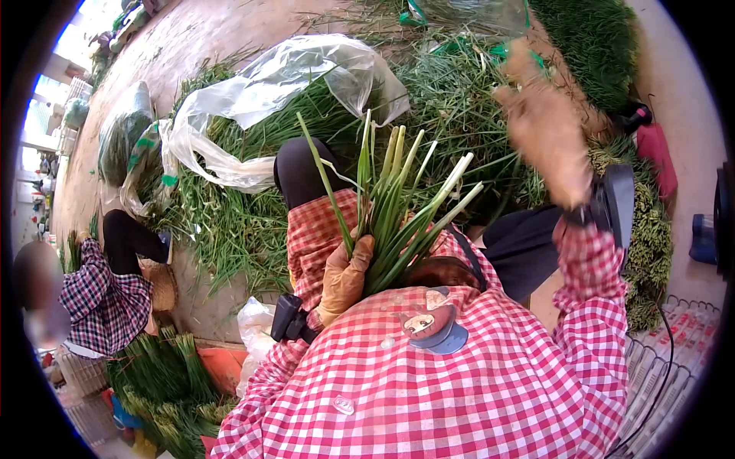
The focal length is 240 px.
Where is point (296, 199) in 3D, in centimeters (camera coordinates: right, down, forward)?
(-12.3, -3.6, 36.6)

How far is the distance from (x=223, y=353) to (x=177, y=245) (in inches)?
21.22

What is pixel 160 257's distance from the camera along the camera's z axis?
2.666ft

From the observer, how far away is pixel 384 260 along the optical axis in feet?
0.976

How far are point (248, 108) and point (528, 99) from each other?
0.593 meters

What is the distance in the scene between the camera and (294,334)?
0.923 ft

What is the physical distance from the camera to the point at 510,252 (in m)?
0.431

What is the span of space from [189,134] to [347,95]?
0.431 meters

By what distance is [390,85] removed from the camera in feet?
1.746

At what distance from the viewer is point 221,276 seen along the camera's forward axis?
2.605 feet

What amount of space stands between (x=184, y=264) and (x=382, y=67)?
1.131 metres

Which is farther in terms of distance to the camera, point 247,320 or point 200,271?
point 200,271

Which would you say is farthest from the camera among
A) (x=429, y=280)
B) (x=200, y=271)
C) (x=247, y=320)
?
(x=200, y=271)

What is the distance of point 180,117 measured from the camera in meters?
0.374

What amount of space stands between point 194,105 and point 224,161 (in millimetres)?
169

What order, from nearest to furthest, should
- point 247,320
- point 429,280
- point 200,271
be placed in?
point 429,280
point 247,320
point 200,271

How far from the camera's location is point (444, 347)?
0.190 meters

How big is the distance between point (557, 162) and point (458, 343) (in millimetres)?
185

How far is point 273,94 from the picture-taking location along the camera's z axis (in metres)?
0.541

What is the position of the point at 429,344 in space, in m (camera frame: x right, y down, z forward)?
(0.051, 0.112, 0.190)

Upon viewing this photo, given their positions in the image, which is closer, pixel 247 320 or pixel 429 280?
pixel 429 280

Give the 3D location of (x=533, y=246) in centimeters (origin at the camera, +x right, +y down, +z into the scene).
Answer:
(32.4, 5.0, 39.9)
